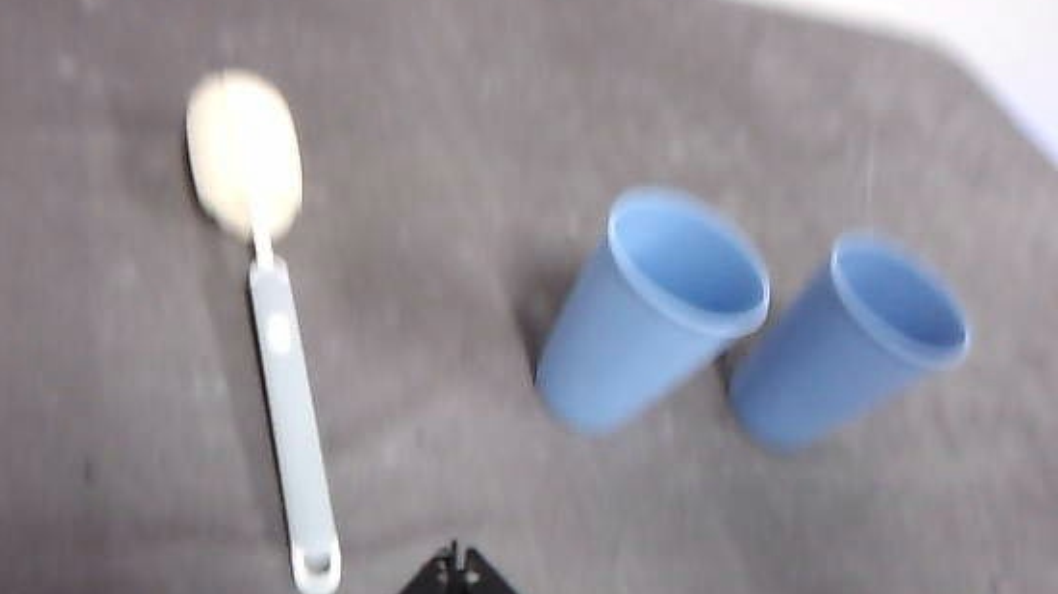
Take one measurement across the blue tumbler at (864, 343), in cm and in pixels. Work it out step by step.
Physical size ≈ 12.2 cm
Edges: (780, 451), (924, 268)
Size in pixels = √((924 - 780)² + (451 - 268)²) = 233 px
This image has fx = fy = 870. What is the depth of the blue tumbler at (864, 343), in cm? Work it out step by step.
Depth = focal length · physical size / size in pixels = 870 · 12.2 / 233 = 45.6 cm
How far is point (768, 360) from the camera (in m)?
0.466
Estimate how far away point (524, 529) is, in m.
0.407
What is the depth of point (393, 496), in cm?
39.1
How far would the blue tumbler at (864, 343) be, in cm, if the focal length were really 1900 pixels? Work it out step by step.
Depth = focal length · physical size / size in pixels = 1900 · 12.2 / 233 = 99.5 cm
